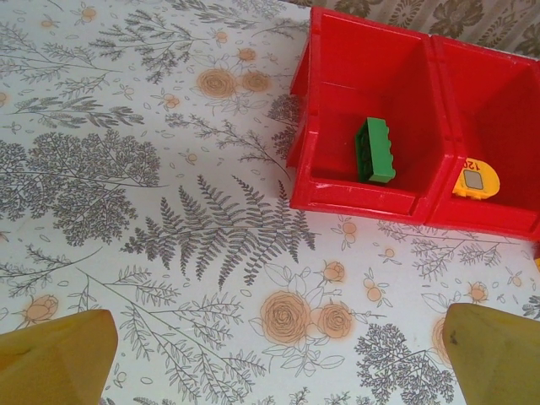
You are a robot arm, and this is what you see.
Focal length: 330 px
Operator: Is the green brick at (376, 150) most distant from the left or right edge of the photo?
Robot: left
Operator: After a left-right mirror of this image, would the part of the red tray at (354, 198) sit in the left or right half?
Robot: left
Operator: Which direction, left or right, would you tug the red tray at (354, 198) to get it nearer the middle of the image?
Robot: left
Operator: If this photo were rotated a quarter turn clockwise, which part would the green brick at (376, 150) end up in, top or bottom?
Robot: bottom
